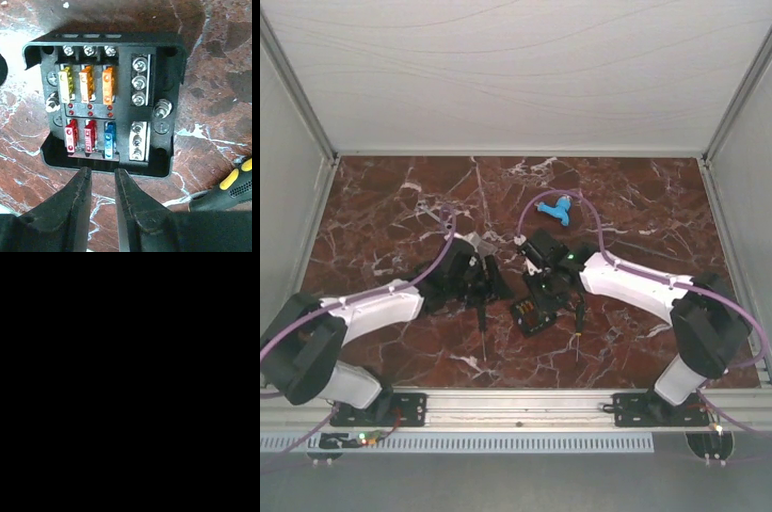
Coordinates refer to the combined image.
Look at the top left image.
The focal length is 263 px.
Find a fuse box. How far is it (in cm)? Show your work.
Pixel: (103, 105)
Opposite edges: (43, 91), (176, 105)
Size in pixels = sqrt((176 - 43)**2 + (105 - 91)**2) = 134 px
Physical size ~ 8.7 cm
Distance from the camera = focal length * physical size / size in pixels = 263 * 8.7 / 134 = 17.1 cm
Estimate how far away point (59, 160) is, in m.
0.19
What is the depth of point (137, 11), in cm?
14.9
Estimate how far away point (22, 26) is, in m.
0.17
